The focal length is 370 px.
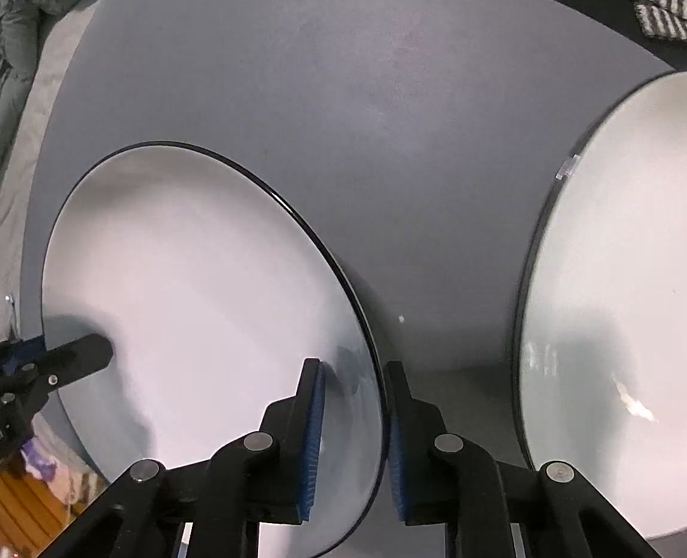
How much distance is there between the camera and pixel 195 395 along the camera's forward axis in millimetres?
149

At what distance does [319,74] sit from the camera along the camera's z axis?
139mm

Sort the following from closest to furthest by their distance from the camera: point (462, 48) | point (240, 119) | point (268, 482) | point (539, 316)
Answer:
1. point (268, 482)
2. point (539, 316)
3. point (462, 48)
4. point (240, 119)

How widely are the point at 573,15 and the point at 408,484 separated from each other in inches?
7.11

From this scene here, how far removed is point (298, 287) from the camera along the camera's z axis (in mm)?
117

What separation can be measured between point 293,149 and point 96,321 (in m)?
0.12

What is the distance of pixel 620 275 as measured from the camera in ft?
0.34

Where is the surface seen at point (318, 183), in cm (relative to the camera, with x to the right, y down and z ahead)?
(-1.0, -3.8, 14.5)

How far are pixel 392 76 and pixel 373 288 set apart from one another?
0.280ft

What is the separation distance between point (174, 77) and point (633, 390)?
254mm

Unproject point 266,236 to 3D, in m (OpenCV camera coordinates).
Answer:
(-0.024, -0.013, 0.115)

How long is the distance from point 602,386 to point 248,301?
0.14 m

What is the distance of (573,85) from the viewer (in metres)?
0.11

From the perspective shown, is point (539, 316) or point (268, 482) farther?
point (539, 316)

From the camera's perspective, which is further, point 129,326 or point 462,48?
point 129,326

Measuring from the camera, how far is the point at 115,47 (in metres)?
0.17

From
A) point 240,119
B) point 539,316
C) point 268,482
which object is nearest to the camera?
point 268,482

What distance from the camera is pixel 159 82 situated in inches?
6.33

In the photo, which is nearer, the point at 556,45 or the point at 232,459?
the point at 232,459

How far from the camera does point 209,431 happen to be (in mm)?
148

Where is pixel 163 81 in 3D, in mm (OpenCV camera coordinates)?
(-95, -104, 160)

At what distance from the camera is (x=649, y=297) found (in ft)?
0.33

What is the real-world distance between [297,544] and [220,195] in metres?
0.13
